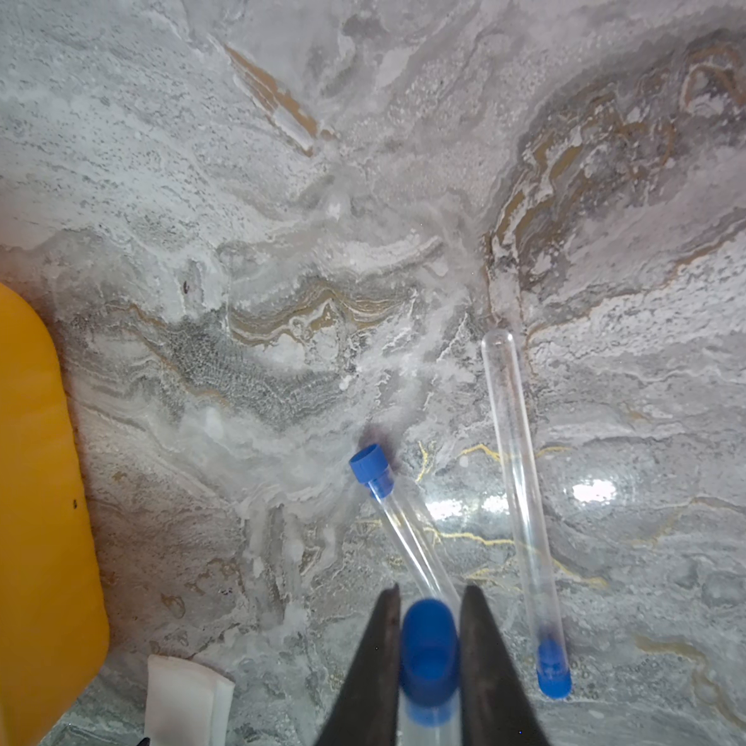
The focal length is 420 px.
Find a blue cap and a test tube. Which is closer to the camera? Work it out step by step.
Blue cap: at (431, 634), depth: about 8.8 cm
Test tube: at (502, 364), depth: about 17.4 cm
Depths: 8.8 < 17.4
Closer: blue cap
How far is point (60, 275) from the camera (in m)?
0.204
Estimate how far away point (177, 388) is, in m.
0.208
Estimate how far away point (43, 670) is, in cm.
19.9
